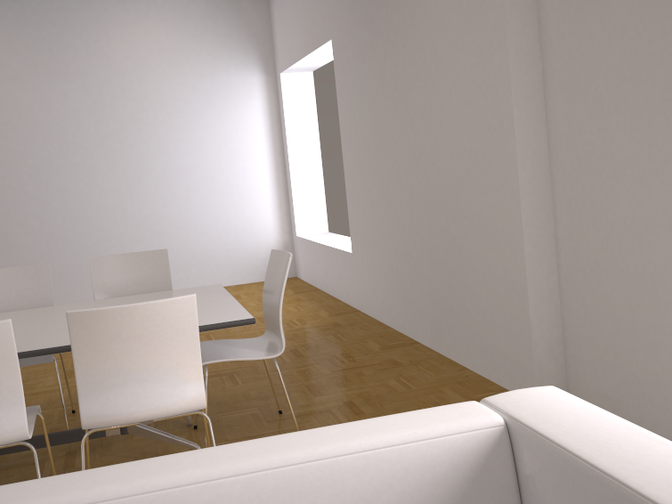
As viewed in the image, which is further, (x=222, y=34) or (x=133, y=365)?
(x=222, y=34)

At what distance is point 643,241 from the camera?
11.2ft

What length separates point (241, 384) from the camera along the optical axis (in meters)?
5.14

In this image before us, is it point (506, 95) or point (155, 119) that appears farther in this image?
point (155, 119)

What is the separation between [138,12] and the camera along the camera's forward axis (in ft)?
29.3

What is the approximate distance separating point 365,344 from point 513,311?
1.80 m

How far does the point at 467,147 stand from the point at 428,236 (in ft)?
3.06

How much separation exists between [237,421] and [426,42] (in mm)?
2583

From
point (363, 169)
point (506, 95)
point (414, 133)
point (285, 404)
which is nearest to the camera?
point (506, 95)

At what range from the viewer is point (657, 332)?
3.43 m

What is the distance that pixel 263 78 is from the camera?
9.40 meters

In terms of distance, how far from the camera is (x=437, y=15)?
4.74m

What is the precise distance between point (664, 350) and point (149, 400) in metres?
2.15

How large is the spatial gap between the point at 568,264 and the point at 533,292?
0.75 ft

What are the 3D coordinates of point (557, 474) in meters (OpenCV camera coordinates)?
(0.39, 0.39, 1.39)

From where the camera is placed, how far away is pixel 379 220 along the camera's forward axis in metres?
6.32

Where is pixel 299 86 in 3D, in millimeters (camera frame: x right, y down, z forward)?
(-433, -1962, 9293)

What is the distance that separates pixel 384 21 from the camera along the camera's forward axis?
5.62 m

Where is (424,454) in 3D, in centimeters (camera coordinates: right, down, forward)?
(17, 38, 150)

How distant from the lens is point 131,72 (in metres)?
8.99

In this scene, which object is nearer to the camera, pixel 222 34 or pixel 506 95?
pixel 506 95

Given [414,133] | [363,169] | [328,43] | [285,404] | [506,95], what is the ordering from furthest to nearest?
[328,43] → [363,169] → [414,133] → [285,404] → [506,95]

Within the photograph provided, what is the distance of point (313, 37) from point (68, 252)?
3.79 metres
